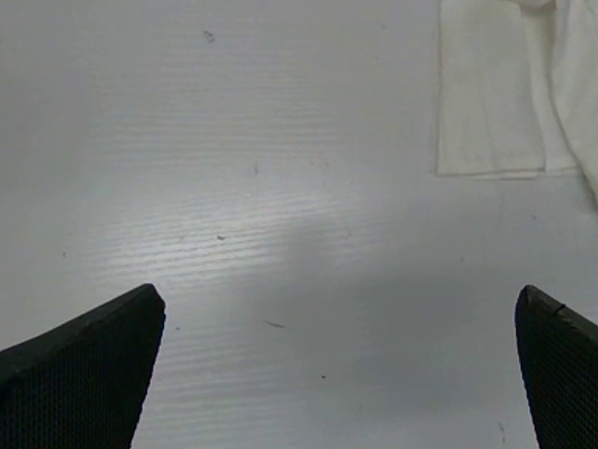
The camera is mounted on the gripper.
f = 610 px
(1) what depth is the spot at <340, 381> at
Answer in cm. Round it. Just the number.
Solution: 35
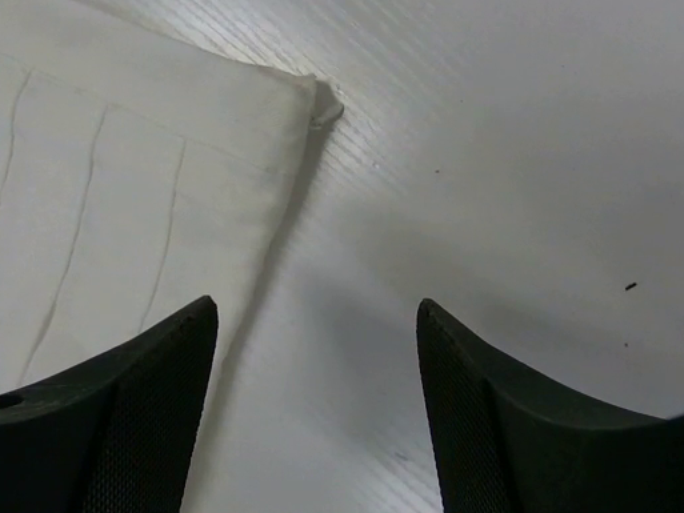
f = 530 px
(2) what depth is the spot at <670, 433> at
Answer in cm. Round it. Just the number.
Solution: 4
